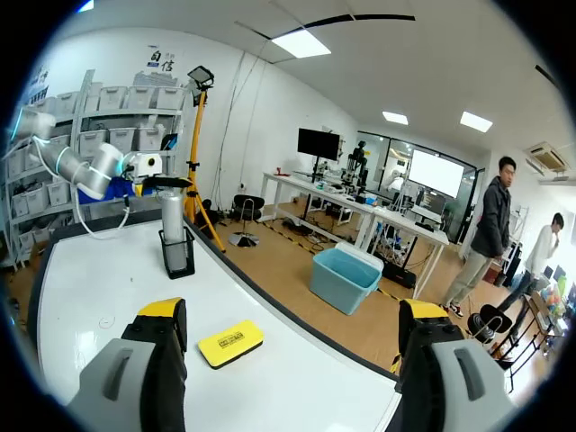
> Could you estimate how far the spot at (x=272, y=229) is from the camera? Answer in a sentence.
The spot at (x=272, y=229) has a depth from the camera of 268 centimeters.
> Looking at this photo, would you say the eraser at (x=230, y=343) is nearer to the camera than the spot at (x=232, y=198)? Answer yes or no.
yes
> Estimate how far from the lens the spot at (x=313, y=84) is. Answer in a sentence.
From the lens, the spot at (x=313, y=84) is about 318 centimeters away.
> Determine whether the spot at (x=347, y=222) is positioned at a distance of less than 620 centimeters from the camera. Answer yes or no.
yes
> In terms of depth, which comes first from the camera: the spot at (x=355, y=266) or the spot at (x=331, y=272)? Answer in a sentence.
For the spot at (x=355, y=266) versus the spot at (x=331, y=272), closer to the camera is the spot at (x=331, y=272).
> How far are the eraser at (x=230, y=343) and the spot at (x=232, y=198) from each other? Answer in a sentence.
The distance from the eraser at (x=230, y=343) to the spot at (x=232, y=198) is 287 centimeters.
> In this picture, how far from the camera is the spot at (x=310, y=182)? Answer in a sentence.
The spot at (x=310, y=182) sits 246 centimeters from the camera.
